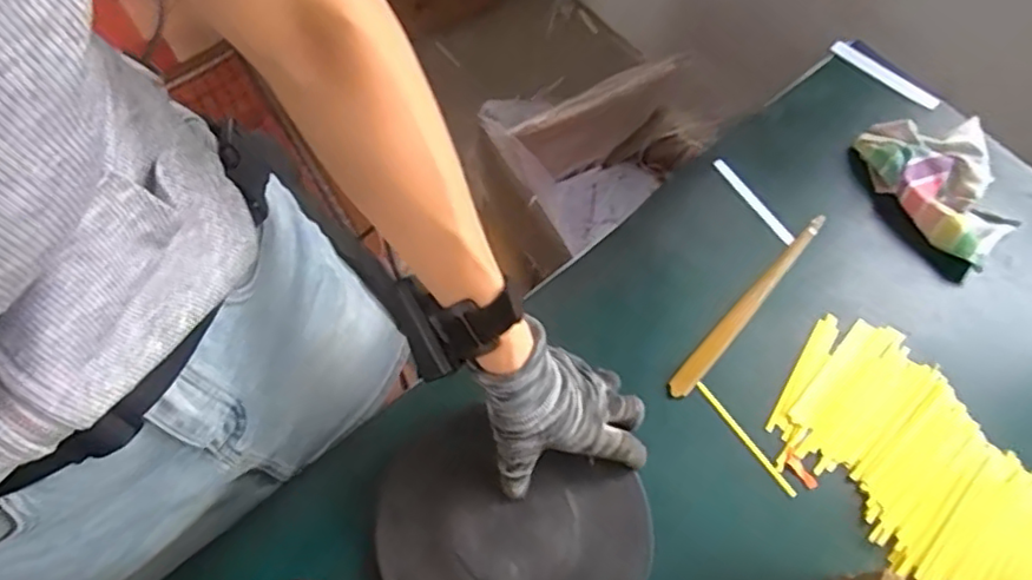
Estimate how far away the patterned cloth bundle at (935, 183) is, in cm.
61.3
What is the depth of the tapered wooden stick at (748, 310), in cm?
58.6
